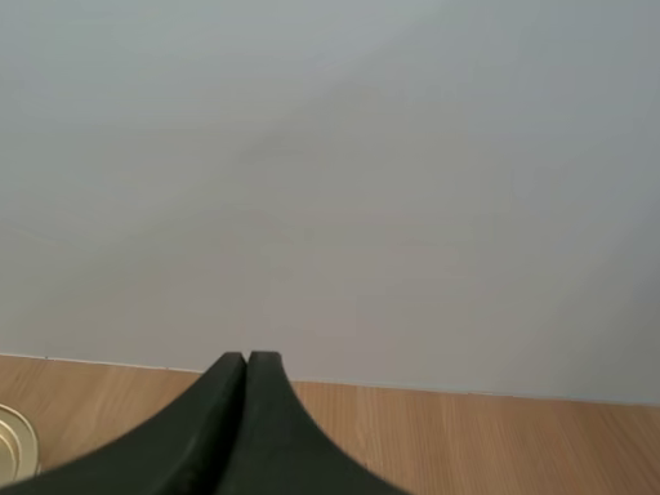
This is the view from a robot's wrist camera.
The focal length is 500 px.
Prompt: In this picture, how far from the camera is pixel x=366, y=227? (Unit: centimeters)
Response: 43.6

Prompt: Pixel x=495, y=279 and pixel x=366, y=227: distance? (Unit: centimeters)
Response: 12.6

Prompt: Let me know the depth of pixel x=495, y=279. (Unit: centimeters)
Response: 45.3

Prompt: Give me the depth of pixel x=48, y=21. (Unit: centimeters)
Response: 36.6

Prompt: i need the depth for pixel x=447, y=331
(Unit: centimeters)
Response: 48.4

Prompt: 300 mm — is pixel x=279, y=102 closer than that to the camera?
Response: No

